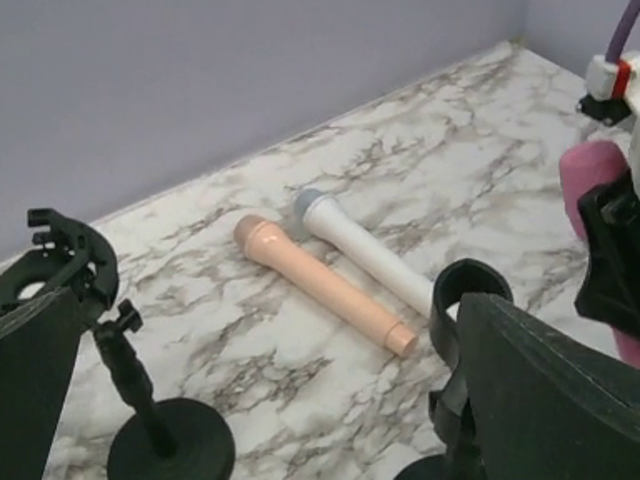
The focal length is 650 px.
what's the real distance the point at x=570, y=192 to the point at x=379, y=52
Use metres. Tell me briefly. ~0.54 meters
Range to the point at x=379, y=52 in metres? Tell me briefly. The point at x=379, y=52 sits about 0.89 meters away.
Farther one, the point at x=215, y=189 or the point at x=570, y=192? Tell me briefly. The point at x=215, y=189 is further away.
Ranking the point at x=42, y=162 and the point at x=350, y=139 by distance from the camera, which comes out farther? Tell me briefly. That would be the point at x=350, y=139.
